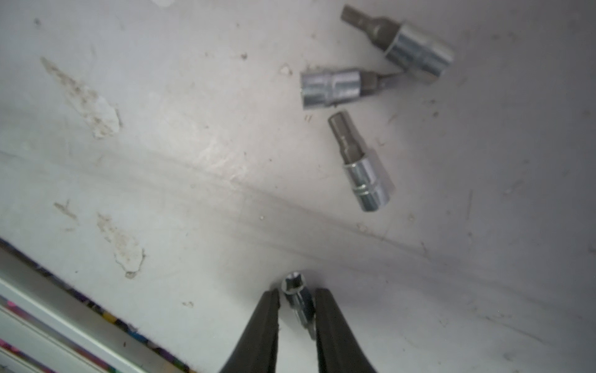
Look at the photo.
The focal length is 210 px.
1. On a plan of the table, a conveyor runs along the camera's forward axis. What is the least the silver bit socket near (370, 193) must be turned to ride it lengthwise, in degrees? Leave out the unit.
35
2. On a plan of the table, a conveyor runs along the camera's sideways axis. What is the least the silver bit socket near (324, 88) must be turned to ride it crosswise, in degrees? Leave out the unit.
80
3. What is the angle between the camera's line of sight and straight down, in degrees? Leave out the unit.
19
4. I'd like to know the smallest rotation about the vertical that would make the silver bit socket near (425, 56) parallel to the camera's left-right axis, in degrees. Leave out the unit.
24
